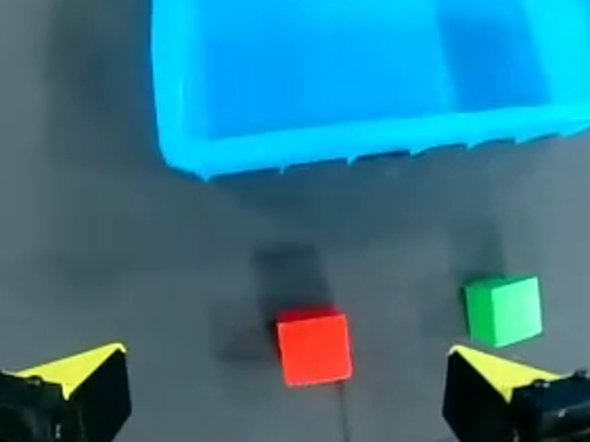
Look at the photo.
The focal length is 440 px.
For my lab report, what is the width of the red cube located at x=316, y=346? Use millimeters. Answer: roughly 31 millimeters
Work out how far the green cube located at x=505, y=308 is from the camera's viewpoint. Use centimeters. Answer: roughly 18.7 centimeters
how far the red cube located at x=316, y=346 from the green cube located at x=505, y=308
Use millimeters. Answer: roughly 92 millimeters
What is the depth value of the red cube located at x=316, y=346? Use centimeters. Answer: roughly 18.1 centimeters
